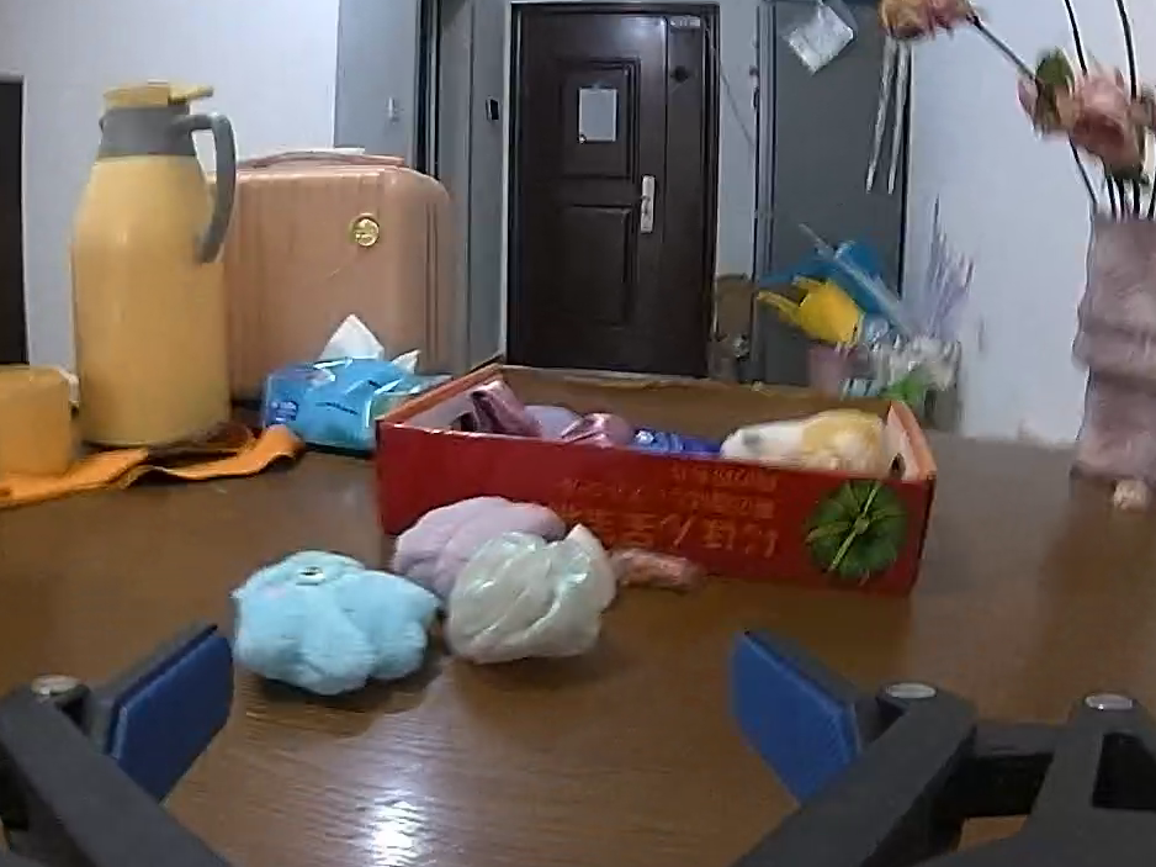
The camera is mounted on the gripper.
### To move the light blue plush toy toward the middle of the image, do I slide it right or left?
Right

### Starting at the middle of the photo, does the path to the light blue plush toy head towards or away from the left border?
Towards

